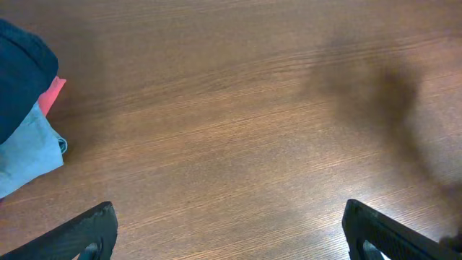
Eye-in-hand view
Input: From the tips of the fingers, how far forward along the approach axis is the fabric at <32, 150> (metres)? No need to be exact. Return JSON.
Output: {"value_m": 0.16}
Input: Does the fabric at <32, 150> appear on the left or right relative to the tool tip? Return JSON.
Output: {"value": "left"}
